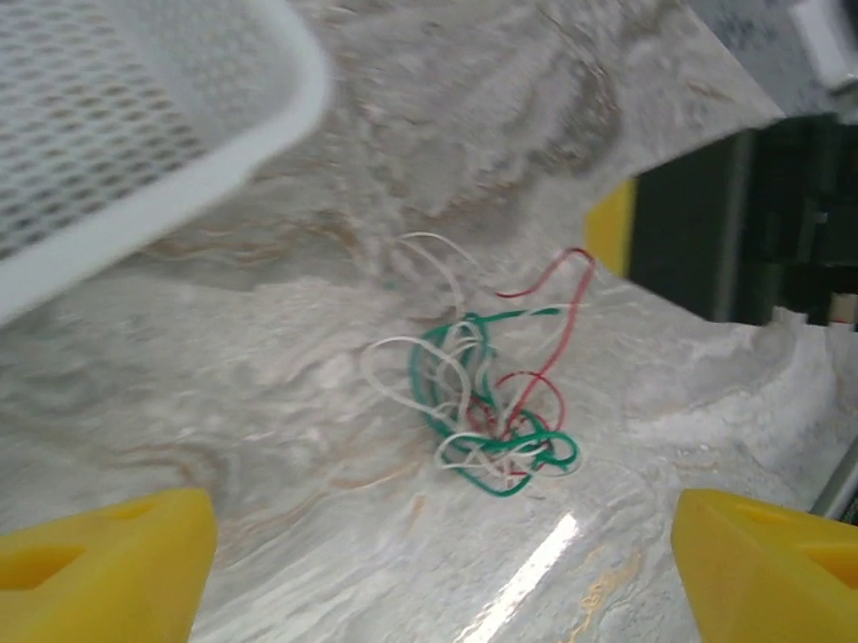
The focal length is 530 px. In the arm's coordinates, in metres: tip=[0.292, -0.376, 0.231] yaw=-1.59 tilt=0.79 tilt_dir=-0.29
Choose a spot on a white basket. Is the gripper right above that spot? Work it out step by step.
White basket: pixel (144, 107)
Spot straight below the gripper: (341, 499)
Gap right in the picture ≈ -0.128 m
Gap up in the picture ≈ 0.217 m
Picture right, in the arm's axes = (cos(yaw), sin(yaw)) = (cos(-1.59), sin(-1.59)) = (-0.019, -1.000)
Picture up, in the arm's axes = (-sin(yaw), cos(yaw)) = (1.000, -0.019)
Move = gap right × picture right + gap up × picture up = -0.128 × (-0.019, -1.000) + 0.217 × (1.000, -0.019) = (0.219, 0.124) m
Target = tip + move = (0.292, -0.376) + (0.219, 0.124) = (0.511, -0.252) m
Length of the move = √(0.219² + 0.124²) = 0.252 m
Lined up (within 0.02 m)? 0.252 ≥ 0.02, so no
